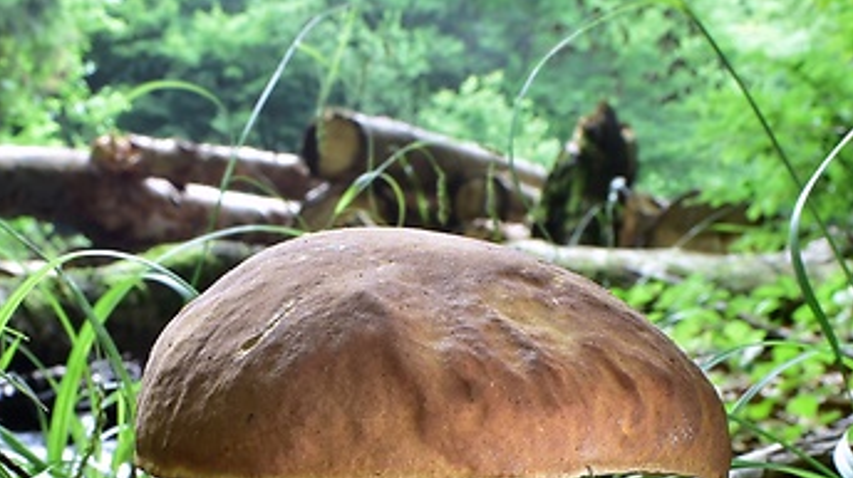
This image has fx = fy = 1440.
what depth is the brown mushroom cap at
(Unit: inches) Leave out the unit.
10.4
